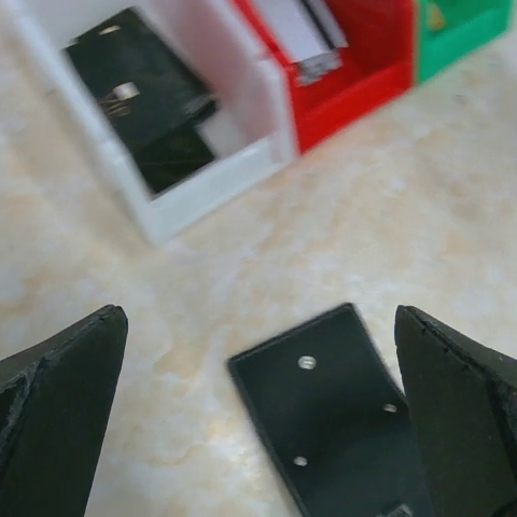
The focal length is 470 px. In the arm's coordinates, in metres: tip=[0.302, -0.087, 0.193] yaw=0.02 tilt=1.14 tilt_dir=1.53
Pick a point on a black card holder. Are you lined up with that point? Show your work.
Black card holder: at (323, 399)
Spot straight below the gripper: (222, 354)
Offset right in the image ≈ 0.070 m
Offset up in the image ≈ -0.029 m
Image right, in the arm's axes = (cos(yaw), sin(yaw)) = (cos(0.02), sin(0.02)) = (1.000, 0.020)
Image up, in the arm's axes = (-sin(yaw), cos(yaw)) = (-0.020, 1.000)
Move = offset right · image right + offset up · image up = 0.070 · (1.000, 0.020) + (-0.029) · (-0.020, 1.000) = (0.071, -0.028) m
Goal = tip + move = (0.302, -0.087) + (0.071, -0.028) = (0.373, -0.115) m
Distance to move = √(0.071² + (-0.028)²) = 0.076 m
Lined up (within 0.02 m)? 0.076 ≥ 0.02, so no
